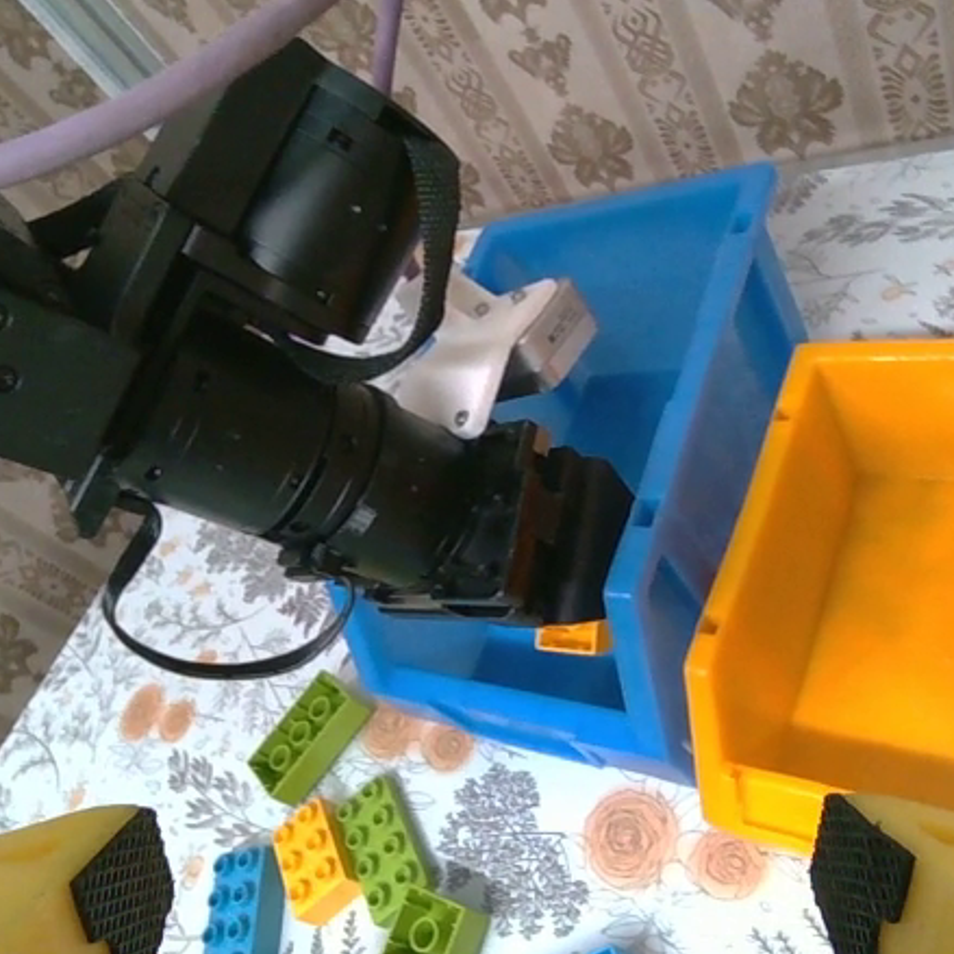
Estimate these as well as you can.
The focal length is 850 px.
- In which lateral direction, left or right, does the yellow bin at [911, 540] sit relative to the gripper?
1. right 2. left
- 1. right
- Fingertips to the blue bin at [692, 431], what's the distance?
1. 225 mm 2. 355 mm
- 1. 225 mm
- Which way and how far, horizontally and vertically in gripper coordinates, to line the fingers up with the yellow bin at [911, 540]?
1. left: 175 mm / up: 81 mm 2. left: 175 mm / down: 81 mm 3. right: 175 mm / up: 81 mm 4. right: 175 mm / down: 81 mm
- 4. right: 175 mm / down: 81 mm
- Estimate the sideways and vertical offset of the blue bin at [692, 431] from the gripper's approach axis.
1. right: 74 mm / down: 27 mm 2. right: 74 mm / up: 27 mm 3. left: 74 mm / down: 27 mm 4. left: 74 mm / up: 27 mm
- 1. right: 74 mm / down: 27 mm
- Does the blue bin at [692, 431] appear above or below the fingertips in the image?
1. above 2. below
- 1. above
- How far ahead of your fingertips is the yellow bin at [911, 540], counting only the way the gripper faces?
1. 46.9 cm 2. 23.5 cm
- 2. 23.5 cm
